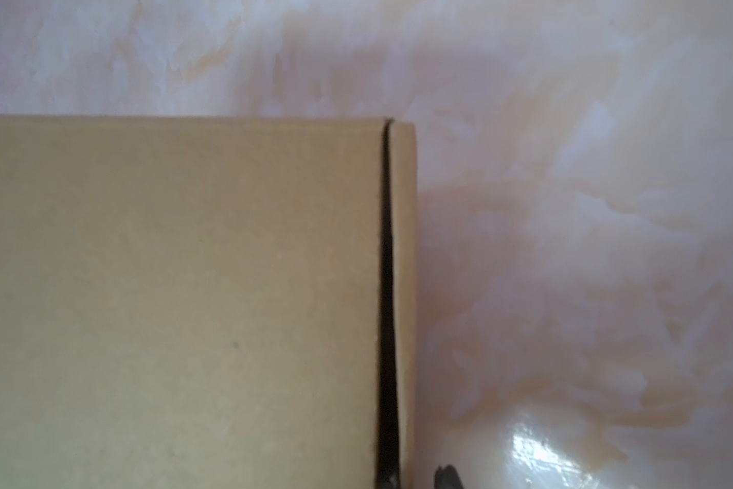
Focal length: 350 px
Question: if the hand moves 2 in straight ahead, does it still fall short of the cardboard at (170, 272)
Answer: No

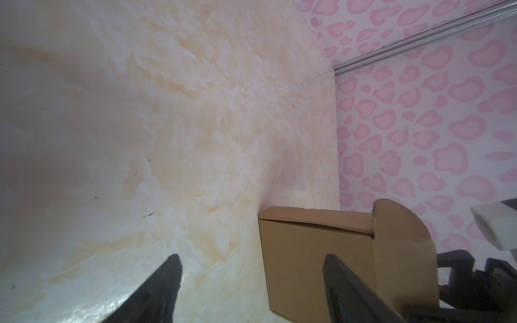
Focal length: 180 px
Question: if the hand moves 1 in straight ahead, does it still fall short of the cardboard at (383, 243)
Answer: Yes

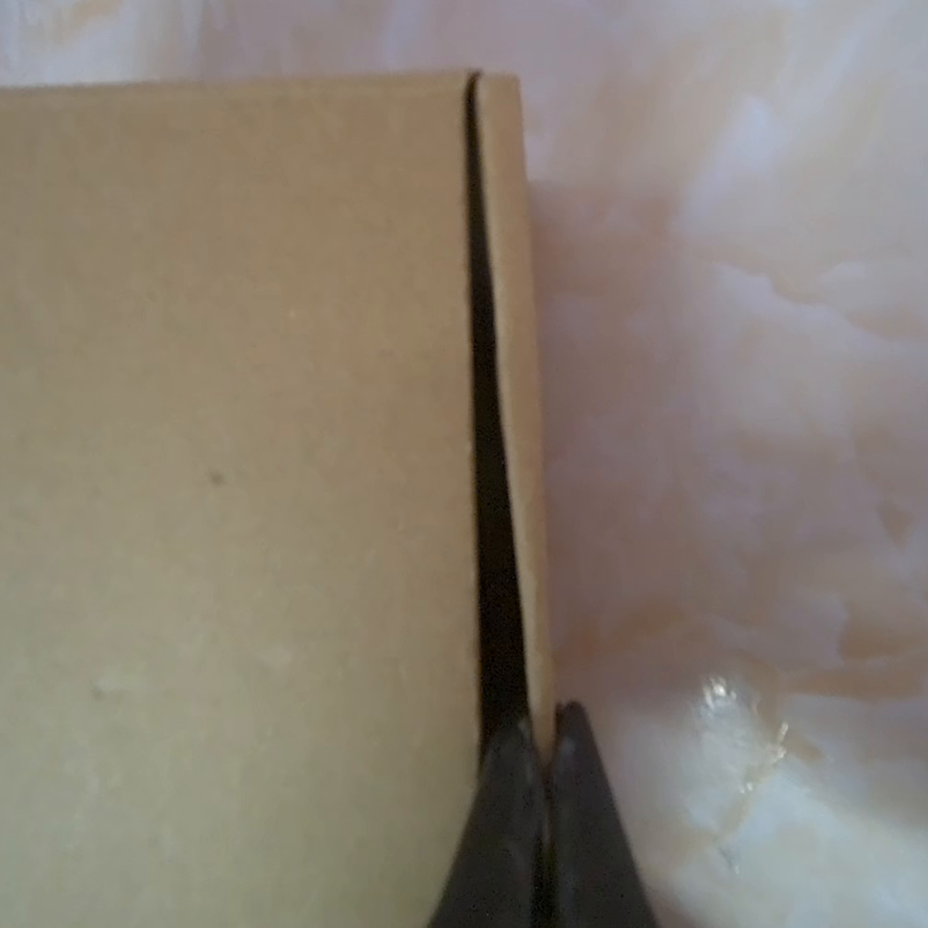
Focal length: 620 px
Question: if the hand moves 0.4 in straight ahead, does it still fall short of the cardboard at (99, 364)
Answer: Yes

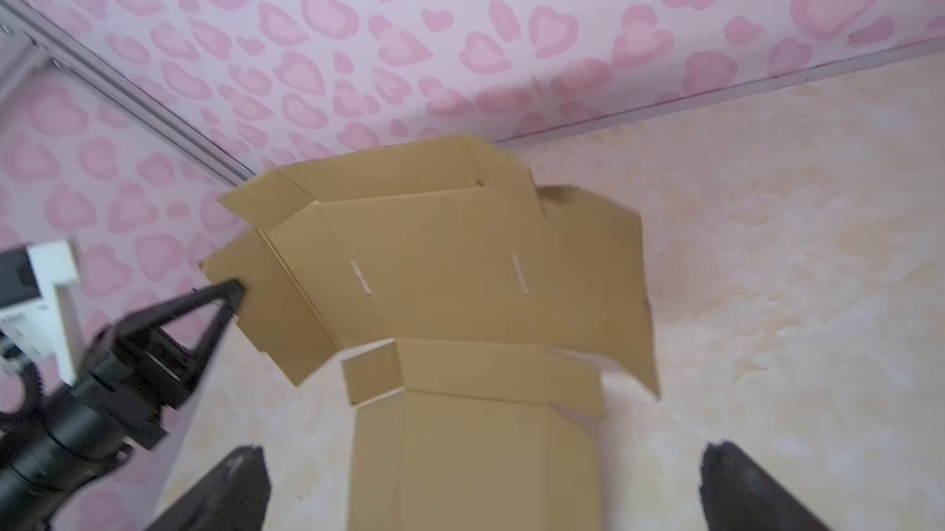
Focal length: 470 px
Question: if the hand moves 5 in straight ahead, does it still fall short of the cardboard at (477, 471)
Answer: Yes

